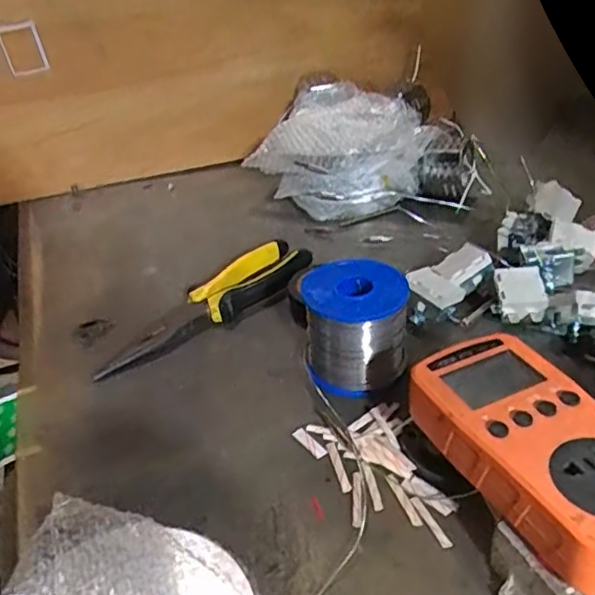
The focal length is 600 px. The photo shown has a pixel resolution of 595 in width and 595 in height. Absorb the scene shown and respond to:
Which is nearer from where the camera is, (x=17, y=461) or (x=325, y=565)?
(x=325, y=565)

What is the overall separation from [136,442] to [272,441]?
0.079m

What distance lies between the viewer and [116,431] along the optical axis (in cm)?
35.6

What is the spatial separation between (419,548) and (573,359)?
17.8 cm

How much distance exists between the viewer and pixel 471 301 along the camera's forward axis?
45.3 cm

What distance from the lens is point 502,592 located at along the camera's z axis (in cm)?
27.1

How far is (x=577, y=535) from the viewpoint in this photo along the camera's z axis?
0.227 metres

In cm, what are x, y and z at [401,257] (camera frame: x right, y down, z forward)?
(9.4, -3.6, 54.5)

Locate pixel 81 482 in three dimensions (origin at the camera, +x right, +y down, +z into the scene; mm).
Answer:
(-120, 103, 337)

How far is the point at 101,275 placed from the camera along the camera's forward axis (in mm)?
516

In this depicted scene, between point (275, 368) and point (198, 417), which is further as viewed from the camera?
point (275, 368)

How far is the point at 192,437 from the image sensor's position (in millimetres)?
351

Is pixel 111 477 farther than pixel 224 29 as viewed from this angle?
No

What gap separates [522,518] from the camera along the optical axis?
0.829 ft

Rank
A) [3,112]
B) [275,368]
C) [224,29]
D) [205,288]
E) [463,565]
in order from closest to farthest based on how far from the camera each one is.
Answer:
[463,565], [275,368], [205,288], [3,112], [224,29]

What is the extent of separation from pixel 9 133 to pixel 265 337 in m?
0.337

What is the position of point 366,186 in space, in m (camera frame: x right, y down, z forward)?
(0.067, -0.108, 0.588)

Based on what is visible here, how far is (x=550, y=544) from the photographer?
0.789 feet

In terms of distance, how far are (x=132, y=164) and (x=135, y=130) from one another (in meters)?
0.041

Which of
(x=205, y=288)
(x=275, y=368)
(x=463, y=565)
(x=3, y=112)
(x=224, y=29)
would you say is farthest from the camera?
(x=224, y=29)

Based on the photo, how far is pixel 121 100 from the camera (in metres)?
0.612

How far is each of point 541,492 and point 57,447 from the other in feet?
0.865

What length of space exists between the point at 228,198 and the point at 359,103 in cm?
17.4
